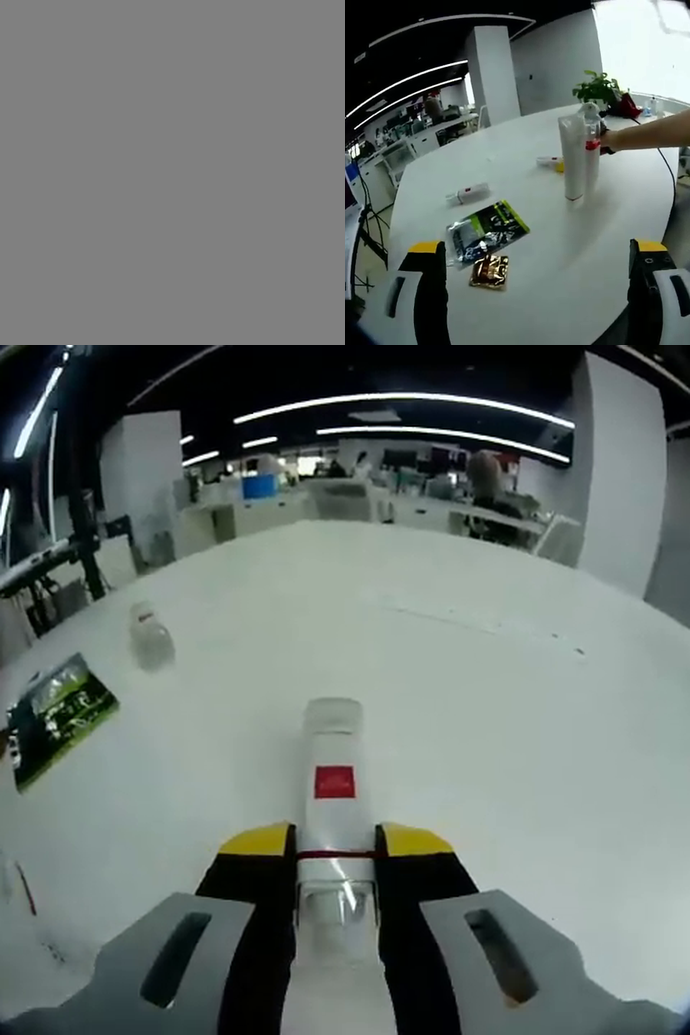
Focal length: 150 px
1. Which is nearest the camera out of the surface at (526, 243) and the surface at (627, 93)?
The surface at (526, 243)
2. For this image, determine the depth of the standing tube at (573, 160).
23 cm
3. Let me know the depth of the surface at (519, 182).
42 cm
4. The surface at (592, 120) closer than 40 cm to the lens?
Yes
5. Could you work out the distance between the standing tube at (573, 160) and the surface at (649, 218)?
20 cm
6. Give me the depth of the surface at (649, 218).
21 cm
